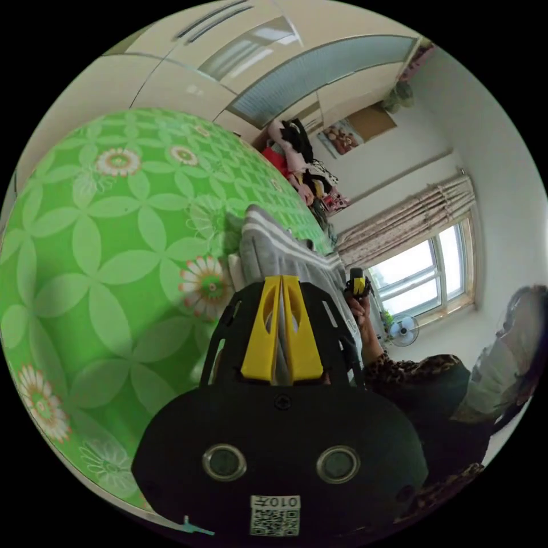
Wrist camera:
depth to point (268, 228)	28.0 cm
depth to point (208, 193)	25.6 cm
depth to point (307, 161)	109.9 cm
depth to point (192, 294)	17.0 cm
depth to point (412, 240)	168.3 cm
